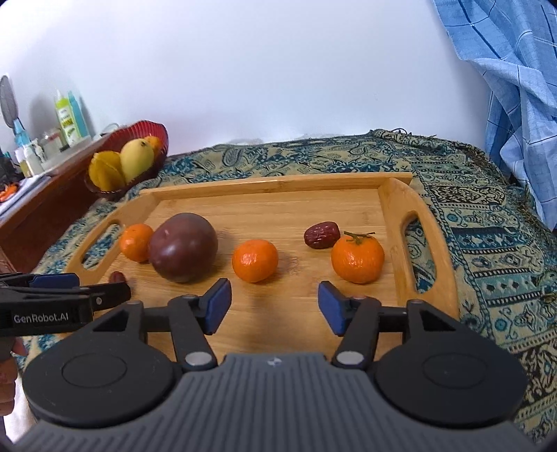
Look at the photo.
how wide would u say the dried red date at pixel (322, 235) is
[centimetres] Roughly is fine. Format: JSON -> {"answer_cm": 2}
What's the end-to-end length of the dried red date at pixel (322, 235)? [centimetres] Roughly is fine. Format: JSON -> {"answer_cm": 3}
